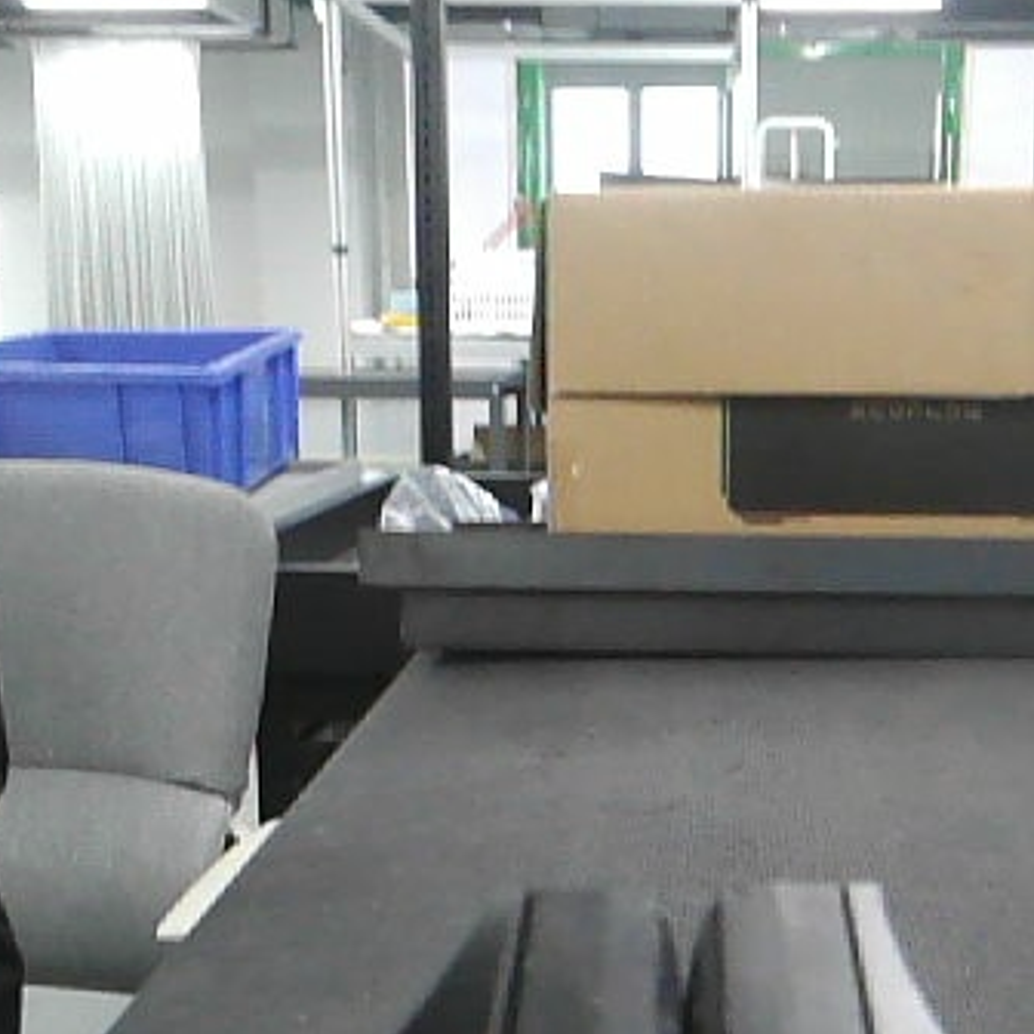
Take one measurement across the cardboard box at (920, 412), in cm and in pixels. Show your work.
Actual span ≈ 21.4 cm
Opposite edges: (920, 189), (920, 533)
Span in the image = 533 - 189 = 344 px
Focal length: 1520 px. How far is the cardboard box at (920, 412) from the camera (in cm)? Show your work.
Distance = focal length * actual span / span in the image = 1520 * 21.4 / 344 = 94.6 cm
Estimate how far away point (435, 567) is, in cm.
94.6
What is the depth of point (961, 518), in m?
0.95
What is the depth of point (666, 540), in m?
0.93
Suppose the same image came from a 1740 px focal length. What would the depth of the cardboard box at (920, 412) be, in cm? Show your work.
Distance = focal length * actual span / span in the image = 1740 * 21.4 / 344 = 108.2 cm
